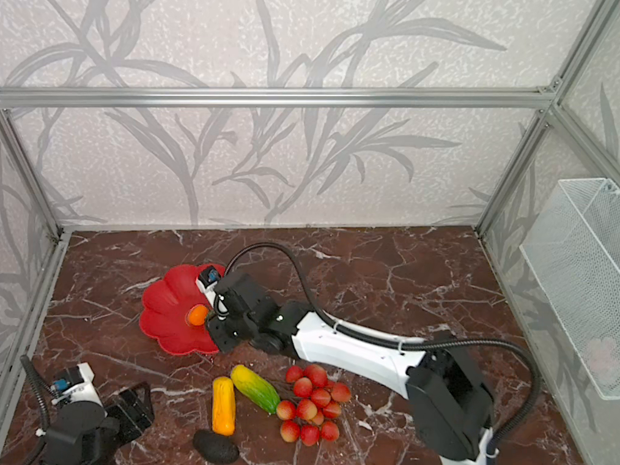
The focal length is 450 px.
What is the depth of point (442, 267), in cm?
116.6
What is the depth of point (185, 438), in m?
0.878
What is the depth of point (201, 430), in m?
0.886
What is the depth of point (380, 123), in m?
1.047
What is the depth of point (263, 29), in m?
0.881
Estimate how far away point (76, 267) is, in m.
1.154
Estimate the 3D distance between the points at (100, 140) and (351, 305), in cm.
71.4
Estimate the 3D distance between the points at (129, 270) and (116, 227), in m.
0.169
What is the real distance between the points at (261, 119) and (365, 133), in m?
0.250
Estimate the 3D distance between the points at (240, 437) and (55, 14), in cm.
88.1
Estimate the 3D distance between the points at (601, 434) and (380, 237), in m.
0.631
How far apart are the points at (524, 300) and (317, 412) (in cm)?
64.7
